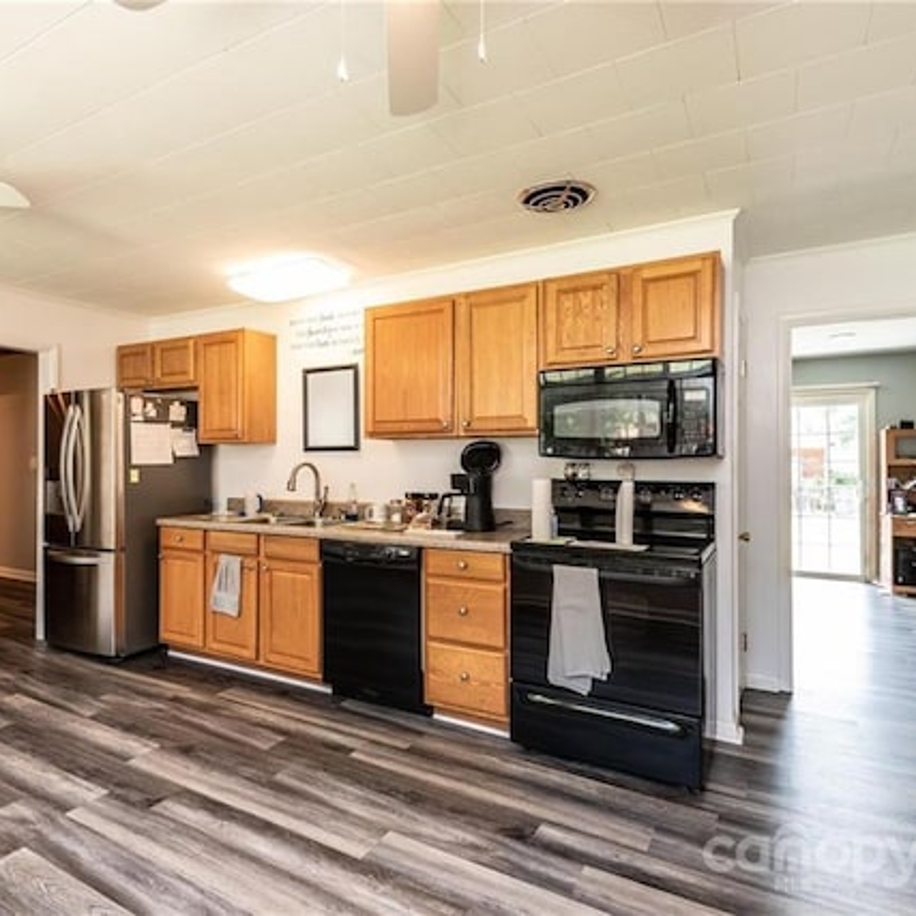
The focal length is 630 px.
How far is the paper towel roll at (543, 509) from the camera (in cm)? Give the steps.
Edges: (543, 477), (543, 541)
Real size ≈ 28.8 cm
Size in the image = 541 − 477 = 64 px
Distance from the camera = focal length × real size / size in the image = 630 × 28.8 / 64 = 283.5 cm
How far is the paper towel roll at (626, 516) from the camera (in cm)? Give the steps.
Edges: (626, 479), (623, 546)
Real size ≈ 28.8 cm
Size in the image = √((626 − 623)² + (546 − 479)²) = 67 px
Distance from the camera = focal length × real size / size in the image = 630 × 28.8 / 67 = 270.8 cm
